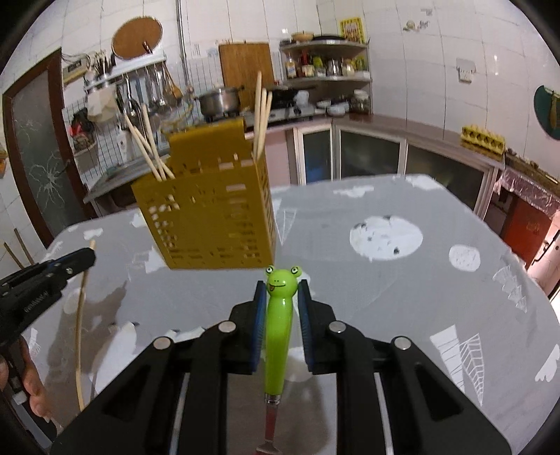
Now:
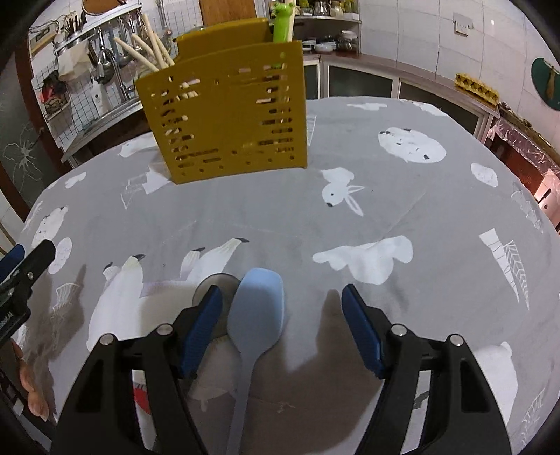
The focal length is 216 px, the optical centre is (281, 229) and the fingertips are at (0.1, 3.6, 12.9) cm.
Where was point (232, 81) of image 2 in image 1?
[206, 198]
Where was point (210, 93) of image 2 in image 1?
[189, 207]
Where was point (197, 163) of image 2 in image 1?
[185, 257]
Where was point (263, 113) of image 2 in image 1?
[232, 226]
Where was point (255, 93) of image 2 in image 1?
[225, 210]
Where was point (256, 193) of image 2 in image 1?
[226, 290]
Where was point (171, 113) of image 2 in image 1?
[160, 218]
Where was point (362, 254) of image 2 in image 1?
[296, 356]
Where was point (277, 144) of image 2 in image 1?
[245, 250]
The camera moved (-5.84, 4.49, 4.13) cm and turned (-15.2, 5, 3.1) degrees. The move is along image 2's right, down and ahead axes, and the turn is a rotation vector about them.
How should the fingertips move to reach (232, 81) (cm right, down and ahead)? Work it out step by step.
Match in image 1: (206, 198)
Lens distortion: too large to triangulate
Depth by eye ≈ 14.6 cm
Right of the camera ≈ -4.1 cm
Down from the camera ≈ -12.4 cm
Offset = (right, down, depth) − fingertips = (-4.1, -12.4, 14.6) − (0.1, 3.6, 12.9) = (-4.2, -16.0, 1.7) cm
Is that point where the fingertips would close? no
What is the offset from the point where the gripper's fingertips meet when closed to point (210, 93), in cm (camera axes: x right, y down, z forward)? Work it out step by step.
Match in image 1: (189, 207)
Lens distortion: too large to triangulate
Depth by eye ≈ 15.2 cm
Right of the camera ≈ -6.1 cm
Down from the camera ≈ -11.7 cm
Offset = (right, down, depth) − fingertips = (-6.1, -11.7, 15.2) − (0.1, 3.6, 12.9) = (-6.2, -15.3, 2.3) cm
Is that point where the fingertips would close? no
